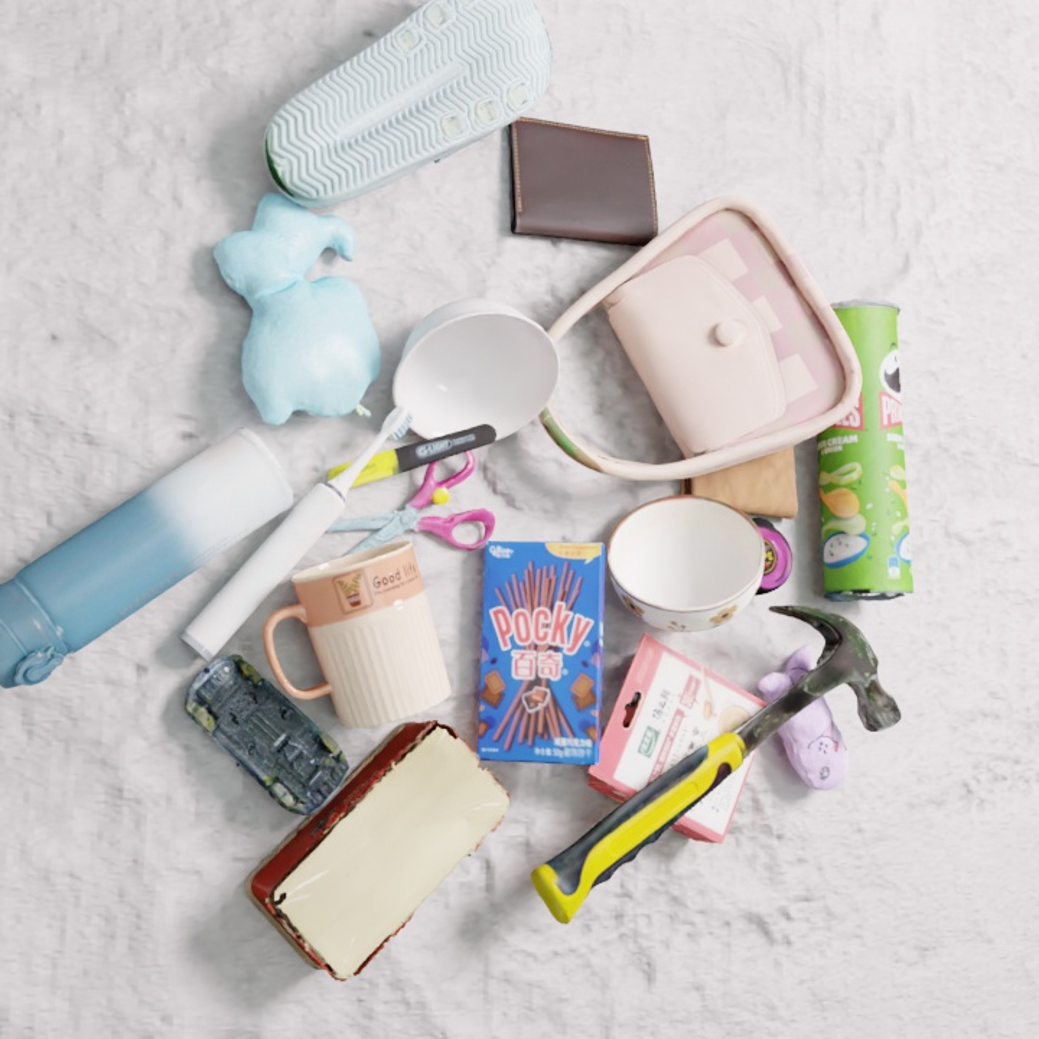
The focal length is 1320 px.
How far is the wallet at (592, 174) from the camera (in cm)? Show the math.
Opposite edges: (510, 182), (654, 182)
Physical size across the view ~ 11.1 cm
Apparent size = 654 - 510 = 144 px
Distance from the camera = focal length * physical size / apparent size = 1320 * 11.1 / 144 = 101.8 cm
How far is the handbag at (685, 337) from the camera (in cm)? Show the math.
Opposite edges: (562, 449), (812, 280)
Physical size across the view ~ 22.5 cm
Apparent size = sqrt((812 - 562)**2 + (449 - 280)**2) = 302 px
Distance from the camera = focal length * physical size / apparent size = 1320 * 22.5 / 302 = 98.3 cm
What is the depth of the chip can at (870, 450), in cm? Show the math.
Opposite edges: (851, 302), (869, 599)
Physical size across the view ~ 23.9 cm
Apparent size = sqrt((869 - 851)**2 + (599 - 302)**2) = 298 px
Distance from the camera = focal length * physical size / apparent size = 1320 * 23.9 / 298 = 105.9 cm
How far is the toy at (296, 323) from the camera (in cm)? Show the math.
Opposite edges: (271, 193), (323, 416)
Physical size across the view ~ 15.8 cm
Apparent size = sqrt((323 - 271)**2 + (416 - 193)**2) = 229 px
Distance from the camera = focal length * physical size / apparent size = 1320 * 15.8 / 229 = 91.1 cm
